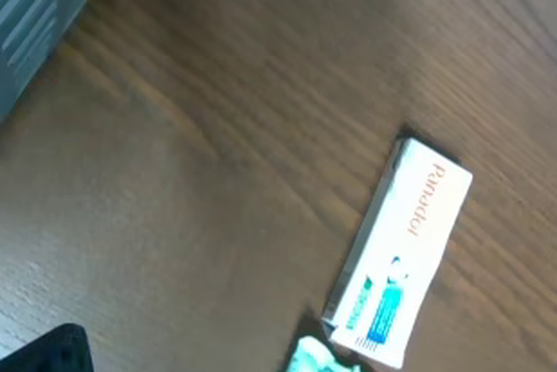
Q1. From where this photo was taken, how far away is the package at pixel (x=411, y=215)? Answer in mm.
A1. 355

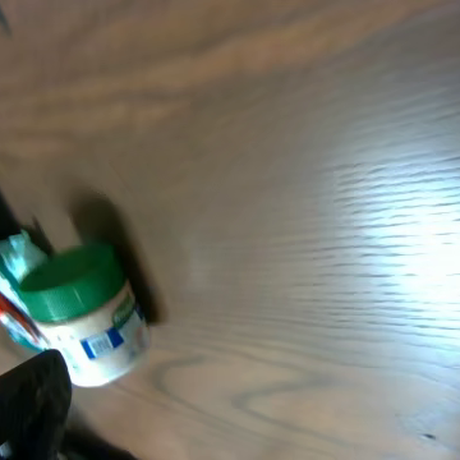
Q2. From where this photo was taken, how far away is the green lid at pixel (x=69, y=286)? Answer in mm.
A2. 259

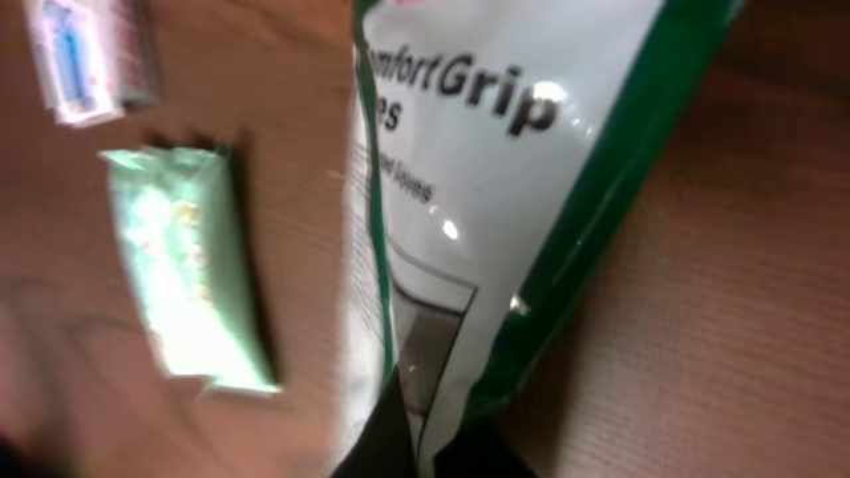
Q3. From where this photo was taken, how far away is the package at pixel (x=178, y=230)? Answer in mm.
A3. 199

